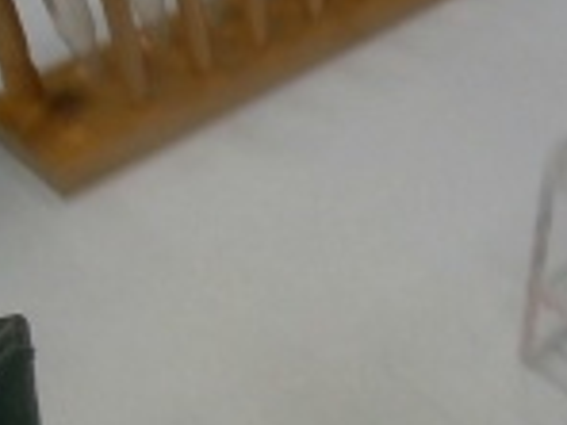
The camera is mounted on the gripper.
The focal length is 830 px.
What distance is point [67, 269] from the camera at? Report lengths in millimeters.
Roughly 289 millimeters from the viewpoint.

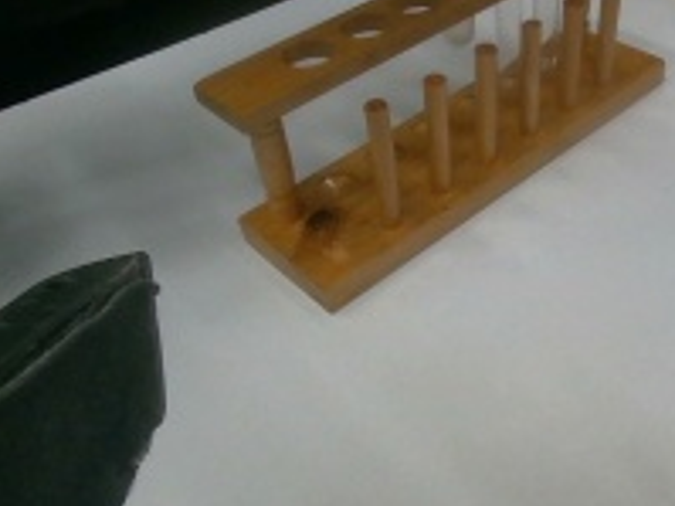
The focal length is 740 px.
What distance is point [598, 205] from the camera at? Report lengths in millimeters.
Roughly 330 millimeters from the viewpoint.

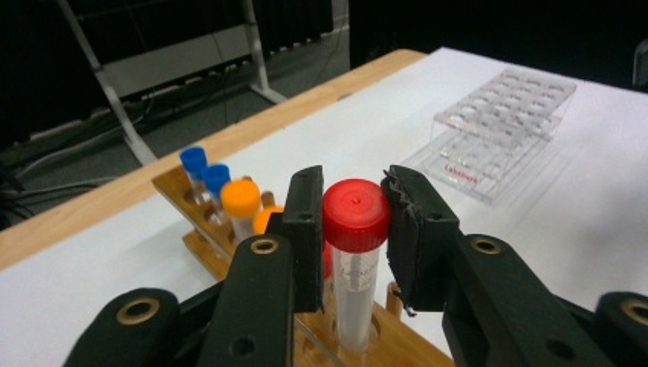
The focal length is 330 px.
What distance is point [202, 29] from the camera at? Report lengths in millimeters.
Roughly 1882 millimeters from the viewpoint.

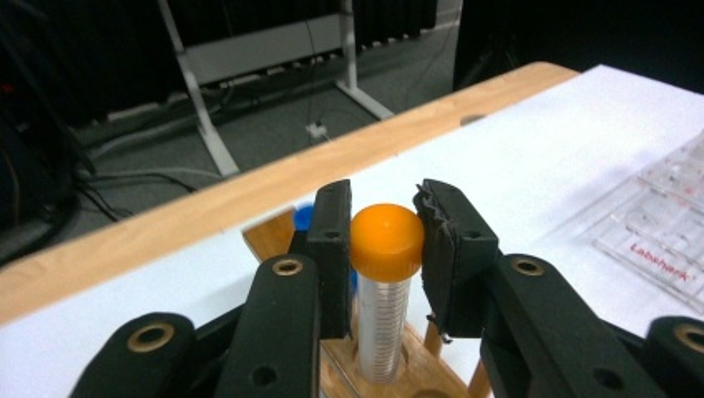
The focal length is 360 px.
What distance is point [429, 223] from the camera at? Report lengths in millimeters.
Roughly 88 millimeters from the viewpoint.

